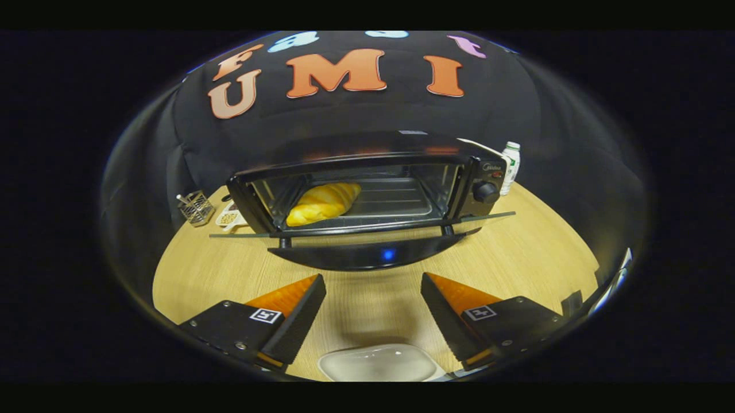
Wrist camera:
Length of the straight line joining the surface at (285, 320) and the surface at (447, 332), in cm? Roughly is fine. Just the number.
9
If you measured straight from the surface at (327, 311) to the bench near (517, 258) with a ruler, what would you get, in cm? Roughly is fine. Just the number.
36
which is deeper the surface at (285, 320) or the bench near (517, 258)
bench near (517, 258)
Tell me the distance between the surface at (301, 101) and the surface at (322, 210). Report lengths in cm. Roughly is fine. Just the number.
62
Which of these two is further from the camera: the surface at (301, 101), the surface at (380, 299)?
surface at (301, 101)
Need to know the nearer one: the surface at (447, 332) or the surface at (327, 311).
surface at (447, 332)
